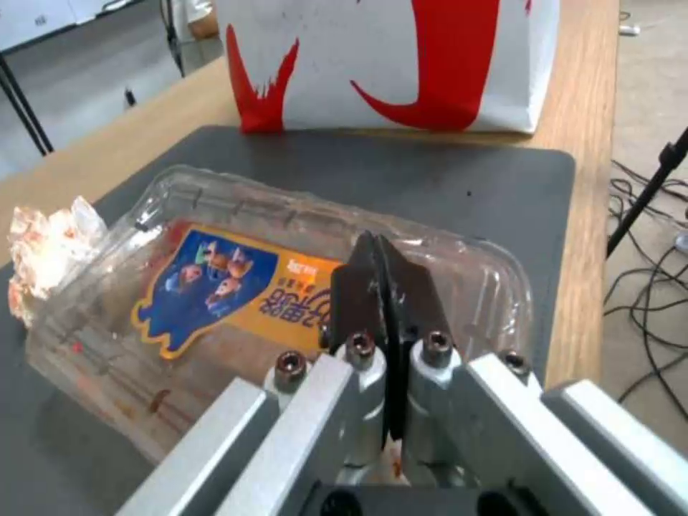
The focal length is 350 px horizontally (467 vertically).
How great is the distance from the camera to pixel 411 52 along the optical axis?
0.233 meters

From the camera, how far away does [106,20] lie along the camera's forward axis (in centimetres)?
238.8

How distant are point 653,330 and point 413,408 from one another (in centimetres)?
122.1

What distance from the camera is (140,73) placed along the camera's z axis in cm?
263.5

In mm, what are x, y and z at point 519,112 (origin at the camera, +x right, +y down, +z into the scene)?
(122, -77, 242)

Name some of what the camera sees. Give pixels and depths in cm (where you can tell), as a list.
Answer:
- tissue (44, 250): 20.0 cm
- tray (216, 288)

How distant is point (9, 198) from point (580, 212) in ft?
1.868

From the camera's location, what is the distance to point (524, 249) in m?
0.182

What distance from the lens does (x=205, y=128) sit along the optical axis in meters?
0.414

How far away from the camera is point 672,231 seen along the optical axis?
1.189 m

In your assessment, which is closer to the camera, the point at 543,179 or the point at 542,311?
the point at 542,311

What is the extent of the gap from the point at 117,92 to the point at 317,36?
292.0 cm

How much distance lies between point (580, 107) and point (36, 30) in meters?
2.738

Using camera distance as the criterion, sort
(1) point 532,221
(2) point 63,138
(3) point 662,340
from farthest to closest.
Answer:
(2) point 63,138
(3) point 662,340
(1) point 532,221

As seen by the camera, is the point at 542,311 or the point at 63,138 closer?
the point at 542,311

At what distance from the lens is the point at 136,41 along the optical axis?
257.5cm

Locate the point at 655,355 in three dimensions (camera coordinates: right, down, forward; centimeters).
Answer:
(82.5, 19.2, 91.6)

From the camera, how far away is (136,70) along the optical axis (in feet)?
8.565
